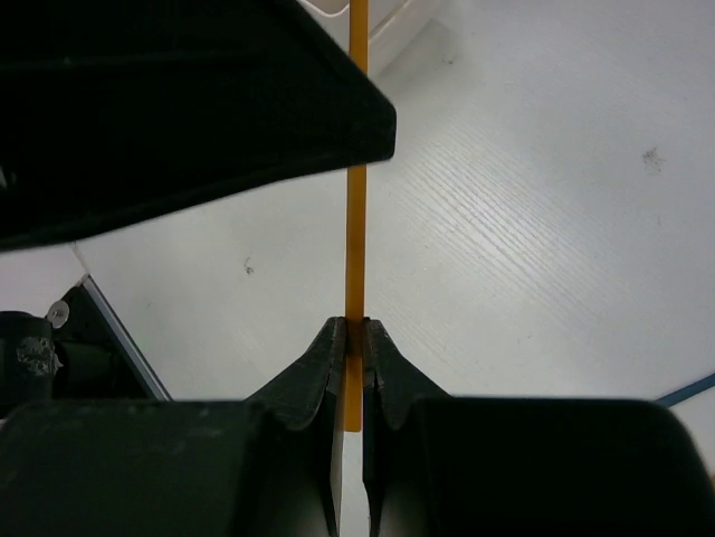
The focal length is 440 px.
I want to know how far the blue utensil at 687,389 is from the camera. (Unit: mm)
300 mm

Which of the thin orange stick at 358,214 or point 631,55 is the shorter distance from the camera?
the thin orange stick at 358,214

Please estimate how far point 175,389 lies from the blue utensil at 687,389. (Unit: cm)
41.7 cm

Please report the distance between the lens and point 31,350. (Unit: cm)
33.2 cm

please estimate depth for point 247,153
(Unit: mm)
85 mm

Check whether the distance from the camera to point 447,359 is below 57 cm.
yes

